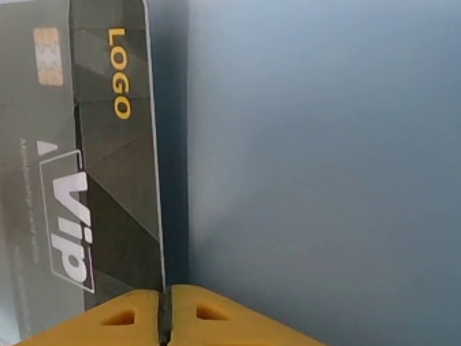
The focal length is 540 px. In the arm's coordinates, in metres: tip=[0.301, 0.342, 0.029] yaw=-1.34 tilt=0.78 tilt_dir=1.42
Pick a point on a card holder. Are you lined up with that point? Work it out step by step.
Card holder: pixel (380, 207)
Spot straight below the gripper: (197, 299)
Error right in the picture ≈ 0.032 m
Error up in the picture ≈ 0.025 m
Picture right, in the arm's axes = (cos(yaw), sin(yaw)) = (cos(-1.34), sin(-1.34)) = (0.229, -0.973)
Picture up, in the arm's axes = (-sin(yaw), cos(yaw)) = (0.973, 0.229)
Move = error right * picture right + error up * picture up = 0.032 * (0.229, -0.973) + 0.025 * (0.973, 0.229) = (0.032, -0.025) m
Target = tip + move = (0.301, 0.342) + (0.032, -0.025) = (0.333, 0.317) m
Length of the move = sqrt(0.032^2 + (-0.025)^2) = 0.041 m
Lined up (within 0.02 m)? 0.041 >= 0.02, so no
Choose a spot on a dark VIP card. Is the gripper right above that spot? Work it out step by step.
Dark VIP card: pixel (86, 151)
Spot straight below the gripper: (197, 299)
Error right in the picture ≈ -0.021 m
Error up in the picture ≈ 0.026 m
Picture right, in the arm's axes = (cos(yaw), sin(yaw)) = (cos(-1.34), sin(-1.34)) = (0.229, -0.973)
Picture up, in the arm's axes = (-sin(yaw), cos(yaw)) = (0.973, 0.229)
Move = error right * picture right + error up * picture up = -0.021 * (0.229, -0.973) + 0.026 * (0.973, 0.229) = (0.020, 0.026) m
Target = tip + move = (0.301, 0.342) + (0.020, 0.026) = (0.321, 0.368) m
Length of the move = sqrt(0.020^2 + 0.026^2) = 0.033 m
Lined up (within 0.02 m)? 0.033 >= 0.02, so no
